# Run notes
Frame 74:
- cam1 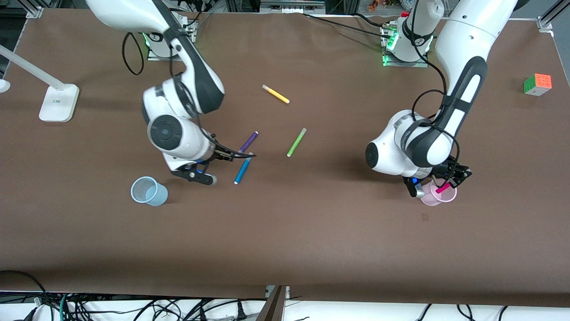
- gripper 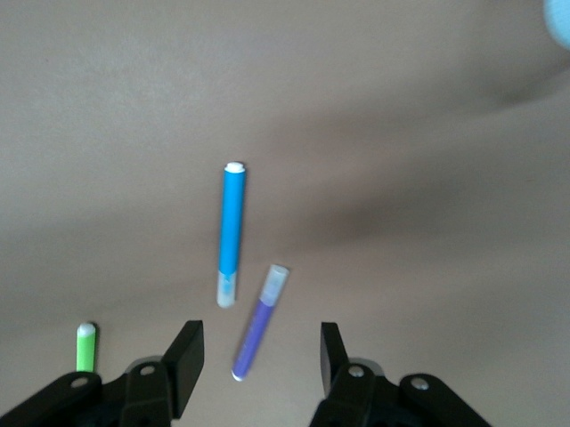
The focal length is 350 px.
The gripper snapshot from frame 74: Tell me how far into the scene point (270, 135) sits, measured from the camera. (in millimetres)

about 276 mm

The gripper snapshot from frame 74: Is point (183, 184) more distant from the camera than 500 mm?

no

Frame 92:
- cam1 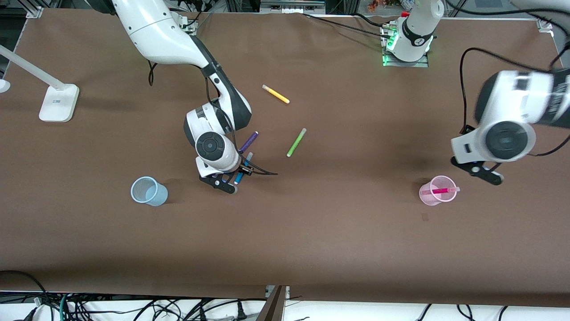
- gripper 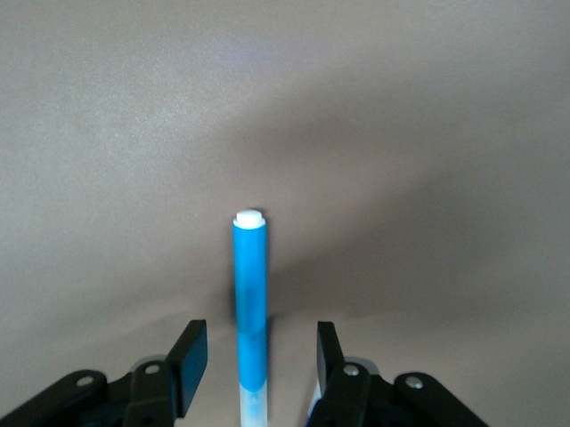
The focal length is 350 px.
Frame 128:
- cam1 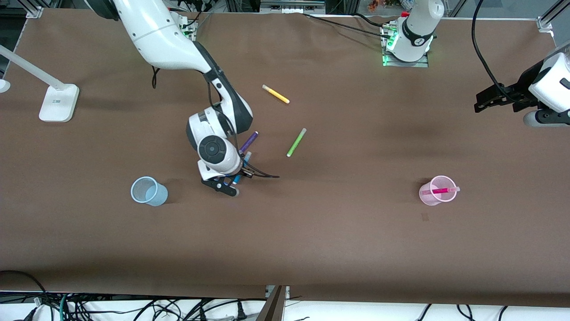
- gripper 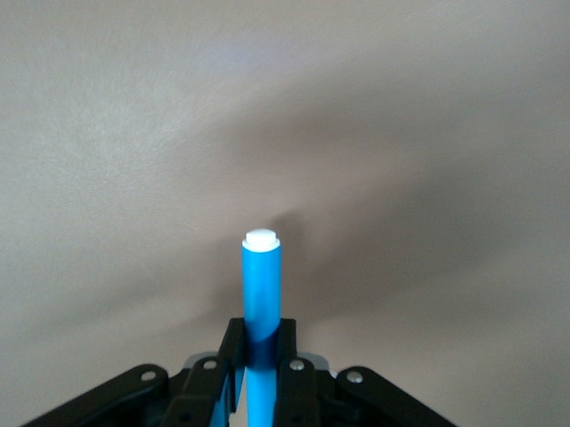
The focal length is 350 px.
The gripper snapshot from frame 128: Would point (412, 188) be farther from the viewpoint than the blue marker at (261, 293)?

yes

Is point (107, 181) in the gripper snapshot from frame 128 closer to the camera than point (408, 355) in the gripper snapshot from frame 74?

yes

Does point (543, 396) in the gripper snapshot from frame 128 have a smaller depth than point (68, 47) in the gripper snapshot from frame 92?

no

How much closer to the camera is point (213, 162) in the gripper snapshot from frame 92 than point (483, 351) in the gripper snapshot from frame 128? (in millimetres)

32 mm

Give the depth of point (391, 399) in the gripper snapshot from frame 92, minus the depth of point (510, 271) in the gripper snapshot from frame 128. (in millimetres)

-77 mm

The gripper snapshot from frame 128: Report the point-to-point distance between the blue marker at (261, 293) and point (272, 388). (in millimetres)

about 45 mm

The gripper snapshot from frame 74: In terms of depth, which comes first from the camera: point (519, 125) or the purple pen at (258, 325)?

point (519, 125)

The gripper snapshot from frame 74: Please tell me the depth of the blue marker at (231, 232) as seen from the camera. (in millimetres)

about 294 mm

